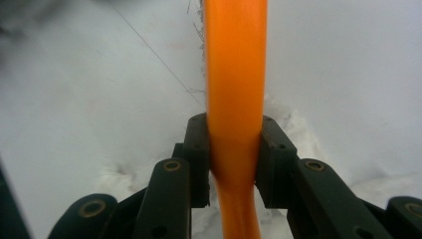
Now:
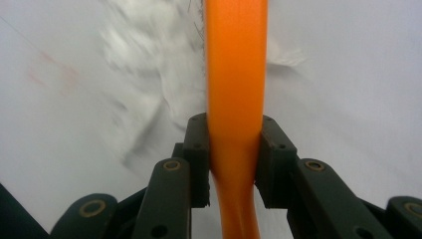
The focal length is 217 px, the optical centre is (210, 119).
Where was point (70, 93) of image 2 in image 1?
hidden
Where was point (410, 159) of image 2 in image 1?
out of view
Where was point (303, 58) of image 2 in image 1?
out of view
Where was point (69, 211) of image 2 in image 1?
on the gripper
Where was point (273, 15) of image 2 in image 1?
hidden
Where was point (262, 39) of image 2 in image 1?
moved
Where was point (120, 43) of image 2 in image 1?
hidden
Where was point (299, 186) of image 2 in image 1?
on the gripper
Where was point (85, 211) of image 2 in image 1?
on the gripper
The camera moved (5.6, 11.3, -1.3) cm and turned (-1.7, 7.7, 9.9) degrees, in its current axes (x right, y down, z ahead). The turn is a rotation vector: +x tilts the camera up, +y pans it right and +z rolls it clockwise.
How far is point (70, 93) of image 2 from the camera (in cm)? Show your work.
Same point in image 1: hidden, so can't triangulate
Estimated depth ≈ 18.4 cm
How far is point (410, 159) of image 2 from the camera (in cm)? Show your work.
Same point in image 1: out of view, so can't triangulate
Estimated depth ≈ 14.4 cm
